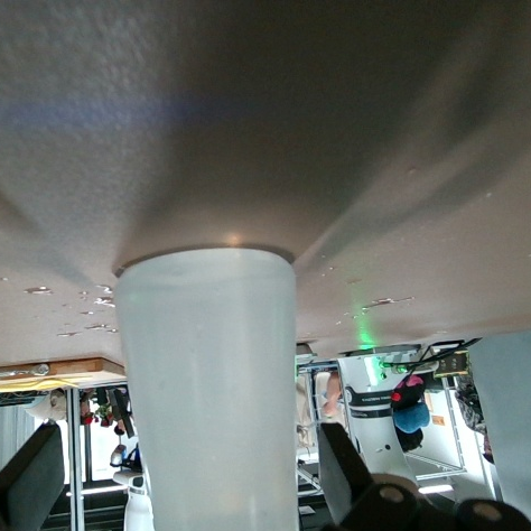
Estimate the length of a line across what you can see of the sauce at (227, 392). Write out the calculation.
Physical size ≈ 6.0 cm
Edges: (130, 393), (293, 392)
Apparent size = √((293 - 130)² + (393 - 392)²) = 163 px
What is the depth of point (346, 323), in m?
0.444
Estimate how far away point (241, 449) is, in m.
0.140
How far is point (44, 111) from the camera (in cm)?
6.9
